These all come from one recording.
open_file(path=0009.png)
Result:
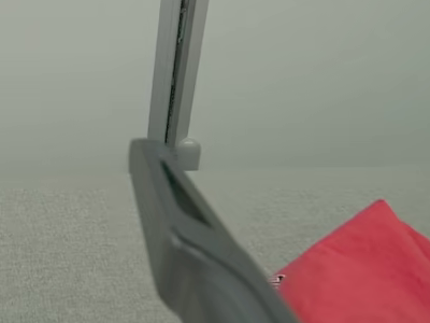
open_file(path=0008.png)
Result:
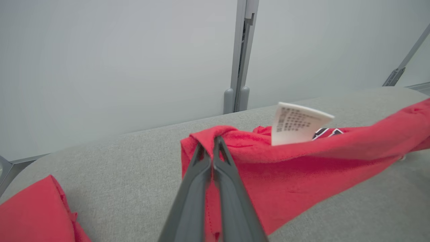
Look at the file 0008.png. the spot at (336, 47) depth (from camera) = 69.4 cm
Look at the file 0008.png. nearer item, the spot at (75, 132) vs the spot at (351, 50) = the spot at (75, 132)
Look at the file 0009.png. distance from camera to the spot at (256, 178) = 52.4 cm
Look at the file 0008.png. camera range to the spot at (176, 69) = 56.4 cm
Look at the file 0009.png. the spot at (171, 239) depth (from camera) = 8.3 cm
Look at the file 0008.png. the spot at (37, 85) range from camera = 46.4 cm
